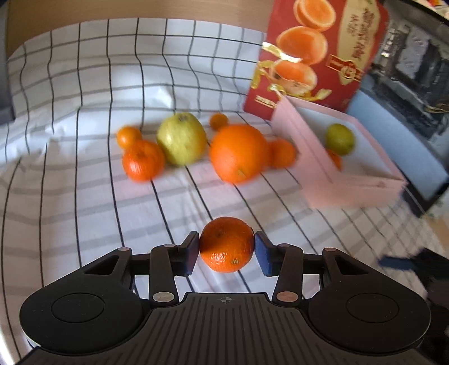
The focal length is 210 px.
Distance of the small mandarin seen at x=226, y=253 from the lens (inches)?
Around 4.9 inches.

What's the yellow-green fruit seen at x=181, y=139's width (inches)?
It measures about 2.0 inches.

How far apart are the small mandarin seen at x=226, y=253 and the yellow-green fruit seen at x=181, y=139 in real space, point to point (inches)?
approx 5.6 inches

